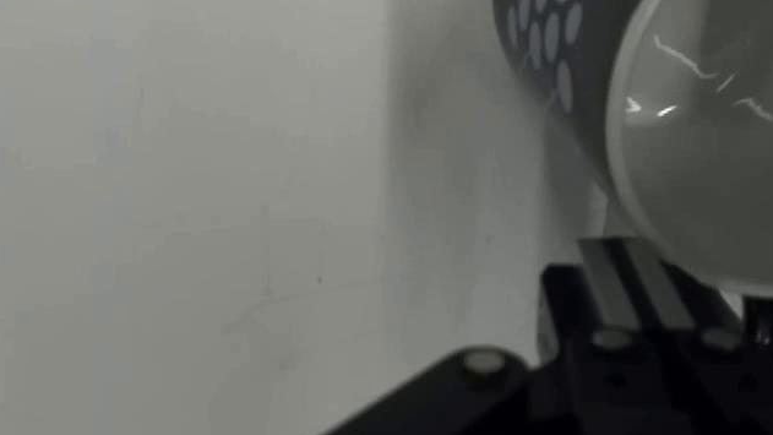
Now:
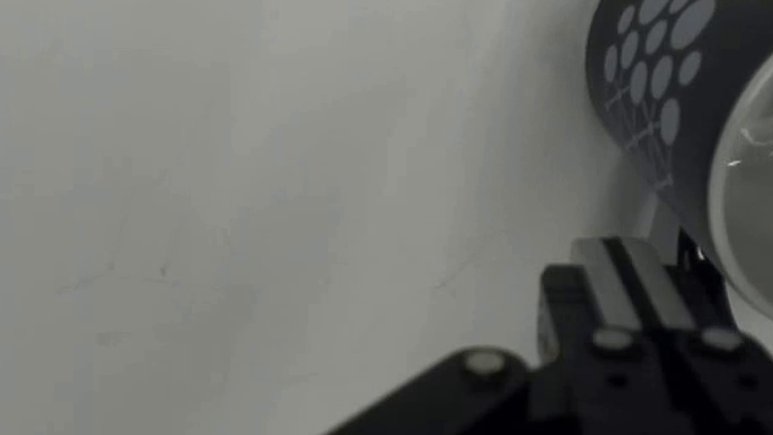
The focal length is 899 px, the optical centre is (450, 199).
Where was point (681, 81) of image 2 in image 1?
moved
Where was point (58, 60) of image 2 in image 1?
[158, 95]
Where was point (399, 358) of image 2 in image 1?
hidden
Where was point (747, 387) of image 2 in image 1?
on the gripper
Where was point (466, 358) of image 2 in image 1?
on the gripper
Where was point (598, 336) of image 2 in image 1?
on the gripper
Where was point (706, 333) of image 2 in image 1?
on the gripper
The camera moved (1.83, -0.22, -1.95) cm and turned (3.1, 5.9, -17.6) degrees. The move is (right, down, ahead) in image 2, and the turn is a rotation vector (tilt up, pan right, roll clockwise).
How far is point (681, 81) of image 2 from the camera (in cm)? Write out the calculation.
In image 1: it moved, so can't triangulate
Depth by eye ≈ 19.6 cm
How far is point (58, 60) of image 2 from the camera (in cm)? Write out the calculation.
In image 1: (158, 95)
Lens distortion: small
With the camera's turn undone = (158, 95) rotated by (-3.1, -5.9, 17.6) degrees = (96, 40)
Shift in x = 96 - 58 = 38 px
Pixels from centre = 96 - 450 = -354 px
Depth = (focal length · move right - pixels from centre · move ahead) / shift = (899 · 1.83 - (-354) · (-1.95)) / 38 = (1645.17 - 690.3) / 38 = 954.87 / 38 = 25.1 cm
